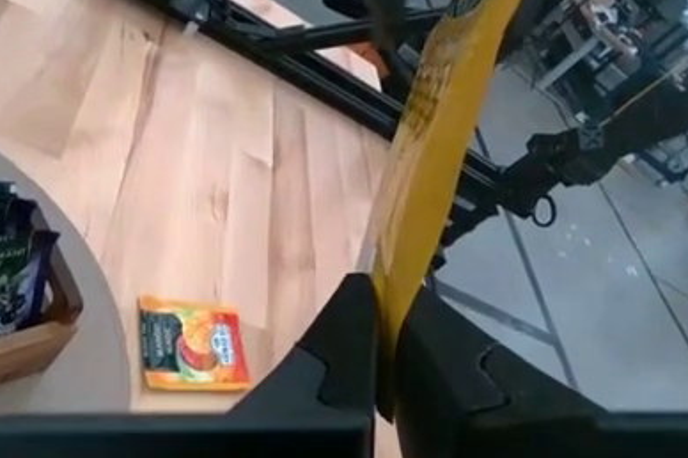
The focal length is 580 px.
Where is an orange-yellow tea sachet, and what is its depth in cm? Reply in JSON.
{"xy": [188, 331], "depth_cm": 39.3}
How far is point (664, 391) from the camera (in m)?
2.96
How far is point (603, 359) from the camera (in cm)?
276.6
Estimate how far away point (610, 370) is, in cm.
272.6
